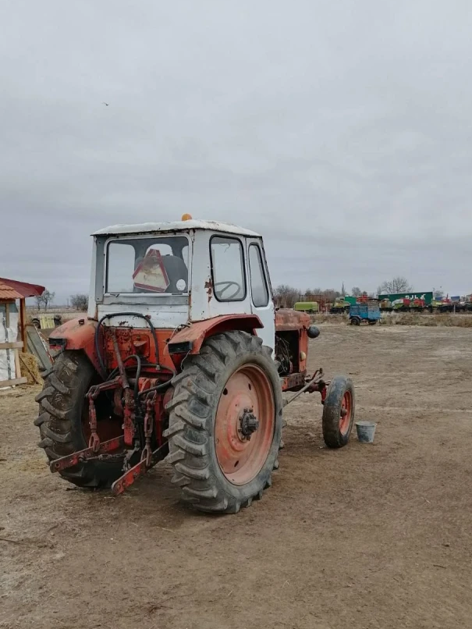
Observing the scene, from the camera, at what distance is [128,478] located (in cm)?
440

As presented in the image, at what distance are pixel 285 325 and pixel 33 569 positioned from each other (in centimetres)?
420

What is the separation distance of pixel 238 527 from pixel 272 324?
8.06ft

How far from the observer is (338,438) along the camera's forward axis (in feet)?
22.7

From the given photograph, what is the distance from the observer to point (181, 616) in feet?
10.5

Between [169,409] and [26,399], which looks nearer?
[169,409]

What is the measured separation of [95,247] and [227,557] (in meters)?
3.25

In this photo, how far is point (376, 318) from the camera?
1645 inches

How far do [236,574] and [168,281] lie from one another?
2.71 m

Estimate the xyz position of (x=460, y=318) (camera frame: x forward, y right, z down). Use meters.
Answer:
(42.10, 17.23, 0.35)

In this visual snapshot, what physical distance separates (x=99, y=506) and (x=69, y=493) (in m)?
0.53

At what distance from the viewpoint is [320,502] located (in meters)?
5.07

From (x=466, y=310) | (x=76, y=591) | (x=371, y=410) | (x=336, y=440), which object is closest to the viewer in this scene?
(x=76, y=591)

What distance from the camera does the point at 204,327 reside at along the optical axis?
4.66 m

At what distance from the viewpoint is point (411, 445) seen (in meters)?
7.15

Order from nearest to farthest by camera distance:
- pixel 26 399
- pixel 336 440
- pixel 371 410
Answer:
pixel 336 440 < pixel 371 410 < pixel 26 399

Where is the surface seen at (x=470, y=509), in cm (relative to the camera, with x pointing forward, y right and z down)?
(481, 209, 174)

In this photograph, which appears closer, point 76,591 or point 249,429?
point 76,591

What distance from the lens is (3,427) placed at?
905 cm

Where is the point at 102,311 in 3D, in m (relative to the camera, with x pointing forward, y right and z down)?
(5.52, -1.31, -0.02)

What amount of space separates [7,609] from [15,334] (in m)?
10.7

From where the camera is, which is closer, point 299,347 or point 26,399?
point 299,347

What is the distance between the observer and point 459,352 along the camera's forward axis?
67.4 ft
